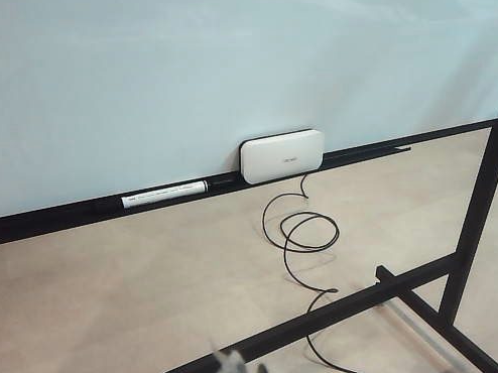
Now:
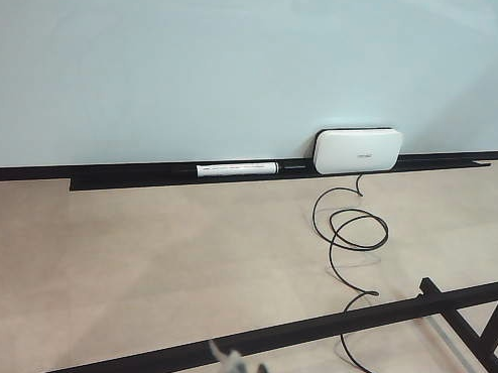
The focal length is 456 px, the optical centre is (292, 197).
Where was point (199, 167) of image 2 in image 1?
[124, 199]
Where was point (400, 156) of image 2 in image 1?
[325, 154]
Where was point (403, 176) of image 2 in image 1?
[342, 172]
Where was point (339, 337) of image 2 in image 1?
[306, 340]
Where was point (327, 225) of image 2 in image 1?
[278, 232]
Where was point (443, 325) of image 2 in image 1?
[402, 307]
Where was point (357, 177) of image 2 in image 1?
[300, 181]
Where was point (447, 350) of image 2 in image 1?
[410, 331]
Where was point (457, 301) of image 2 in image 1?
[410, 282]
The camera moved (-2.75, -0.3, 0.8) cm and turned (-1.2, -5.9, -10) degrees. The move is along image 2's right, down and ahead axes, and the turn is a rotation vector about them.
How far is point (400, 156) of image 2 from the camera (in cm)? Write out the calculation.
Match in image 1: (325, 154)
Lens distortion: small
Without the rotation = (325, 154) rotated by (1.2, 5.9, 10) degrees = (381, 154)
Shift in x = 381 - 400 = -19 px
Pixels from centre = 381 - 292 = 89 px
Depth = (focal length × move right - pixels from centre × move ahead) / shift = (456 × (-2.75) - 89 × 0.8) / (-19) = (-1254 - 71.2) / (-19) = -1325.2 / (-19) = 69.7 cm
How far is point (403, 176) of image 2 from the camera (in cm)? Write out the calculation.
Match in image 1: (342, 172)
Lens distortion: small
Without the rotation = (342, 172) rotated by (1.2, 5.9, 10) degrees = (395, 175)
Shift in x = 395 - 403 = -8 px, too small to triangulate
Depth by eye ≈ 217.0 cm
